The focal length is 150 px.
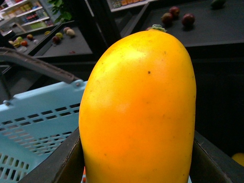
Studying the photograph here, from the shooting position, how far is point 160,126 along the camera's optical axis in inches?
2.54

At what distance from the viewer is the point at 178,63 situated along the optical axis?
7.0 centimetres

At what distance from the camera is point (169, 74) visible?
2.62 inches

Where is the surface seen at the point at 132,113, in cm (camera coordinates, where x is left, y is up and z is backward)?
(-0.4, -0.9, -6.4)

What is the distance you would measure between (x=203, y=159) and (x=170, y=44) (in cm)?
5.7

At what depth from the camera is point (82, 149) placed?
7.7cm

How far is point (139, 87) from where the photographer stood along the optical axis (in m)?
0.07

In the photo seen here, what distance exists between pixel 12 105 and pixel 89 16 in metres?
0.64

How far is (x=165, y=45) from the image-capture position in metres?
0.07

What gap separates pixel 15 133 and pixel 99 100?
34.2 centimetres

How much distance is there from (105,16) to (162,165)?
0.80 metres

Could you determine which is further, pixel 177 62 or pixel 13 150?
pixel 13 150

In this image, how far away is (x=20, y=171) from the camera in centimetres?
35.6

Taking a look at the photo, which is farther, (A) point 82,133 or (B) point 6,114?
(B) point 6,114

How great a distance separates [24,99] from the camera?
0.26m

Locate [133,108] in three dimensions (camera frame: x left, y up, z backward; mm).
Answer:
(-5, -6, -64)
